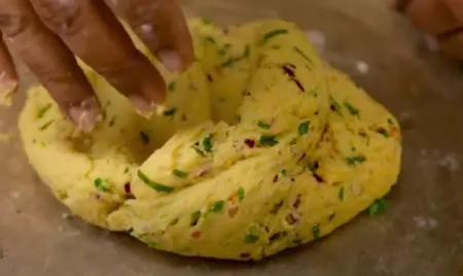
1. Less than 30cm between the lens and the coriander leaf piece @ x=153, y=183? Answer yes or no.
no
2. How far is point x=412, y=236 from me, looking through this camera, in cm? Number only.
56
3. Roughly how far is the coriander leaf piece @ x=153, y=183 from the yellow dough @ x=223, y=149 in the actual scene, in cm? Number only.
4
